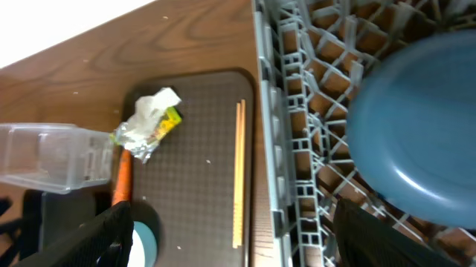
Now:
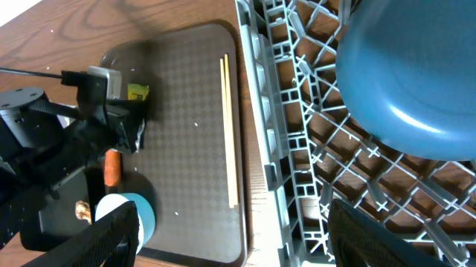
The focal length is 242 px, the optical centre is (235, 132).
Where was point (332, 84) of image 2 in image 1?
[341, 139]
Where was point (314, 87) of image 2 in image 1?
[324, 139]
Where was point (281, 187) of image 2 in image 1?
[287, 234]
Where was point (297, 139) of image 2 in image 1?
[304, 186]
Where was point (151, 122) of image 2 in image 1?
[165, 154]
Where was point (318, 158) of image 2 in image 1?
[325, 209]
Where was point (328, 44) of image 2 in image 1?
[339, 101]
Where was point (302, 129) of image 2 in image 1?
[310, 177]
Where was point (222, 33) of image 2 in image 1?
[242, 81]
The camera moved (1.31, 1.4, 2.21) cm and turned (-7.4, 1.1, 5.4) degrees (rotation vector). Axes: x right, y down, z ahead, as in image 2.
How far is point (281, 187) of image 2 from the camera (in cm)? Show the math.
Match in image 1: (287, 234)
Lens distortion: small
Corrected for the turn = (287, 234) rotated by (7.4, -1.1, -5.4) degrees = (288, 194)
Shift in x = 288 - 281 = 7 px, too small to triangulate
Estimated depth ≈ 28.9 cm
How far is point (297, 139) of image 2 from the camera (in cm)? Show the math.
Match in image 1: (304, 186)
Lens distortion: small
Corrected for the turn = (304, 186) rotated by (7.4, -1.1, -5.4) degrees = (301, 147)
Shift in y = 147 - 139 = 8 px, too small to triangulate
Estimated depth ≈ 33.4 cm
